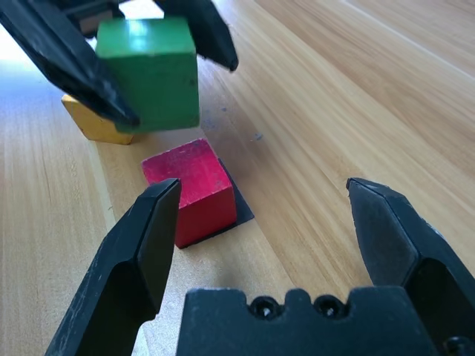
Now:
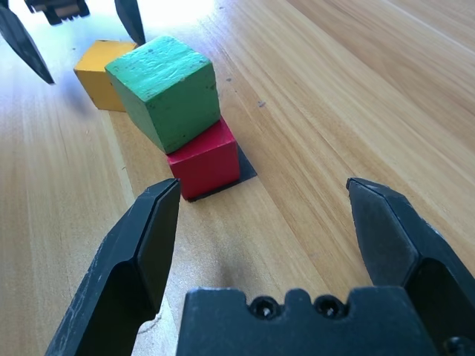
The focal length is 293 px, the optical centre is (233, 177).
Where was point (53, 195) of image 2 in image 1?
[31, 239]
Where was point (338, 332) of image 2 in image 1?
on the gripper
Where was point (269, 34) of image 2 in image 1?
[265, 60]
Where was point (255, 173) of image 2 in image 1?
[252, 216]
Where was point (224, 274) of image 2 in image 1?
hidden
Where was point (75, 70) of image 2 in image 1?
[63, 101]
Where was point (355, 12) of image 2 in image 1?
[354, 38]
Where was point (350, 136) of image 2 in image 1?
[354, 173]
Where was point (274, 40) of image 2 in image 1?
[272, 67]
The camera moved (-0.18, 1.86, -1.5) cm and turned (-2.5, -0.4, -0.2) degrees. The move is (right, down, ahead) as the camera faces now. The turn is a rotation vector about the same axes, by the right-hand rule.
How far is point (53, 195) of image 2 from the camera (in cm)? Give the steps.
In image 1: (31, 239)
Lens distortion: small
Without the rotation = (31, 239) rotated by (2.5, 0.4, 0.2) degrees = (35, 225)
Shift in y = 225 - 195 = 30 px
Pixels from centre = 225 - 177 = 48 px
Depth = (focal length · move down - pixels from centre · move ahead) / shift = (293 · 1.86 - 48 · (-1.5)) / 30 = (544.98 - (-72)) / 30 = 616.98 / 30 = 20.6 cm
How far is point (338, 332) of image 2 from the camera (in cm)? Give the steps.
In image 1: it moves with the camera, so can't triangulate
Depth ≈ 5.5 cm
